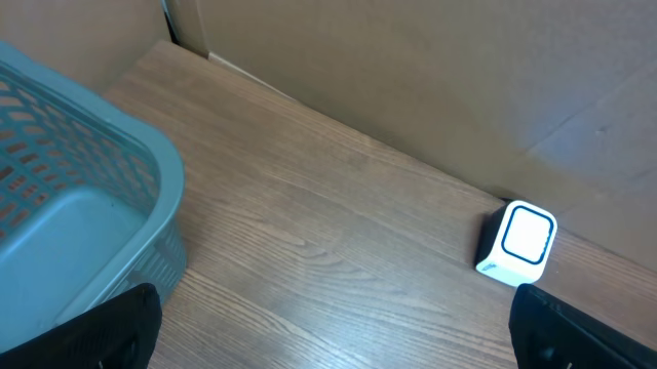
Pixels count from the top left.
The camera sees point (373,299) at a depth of 21.0 inches.
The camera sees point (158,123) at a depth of 23.9 inches.
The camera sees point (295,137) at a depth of 25.3 inches.
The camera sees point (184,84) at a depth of 25.8 inches.
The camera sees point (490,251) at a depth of 21.5 inches.
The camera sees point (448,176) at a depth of 26.0 inches.
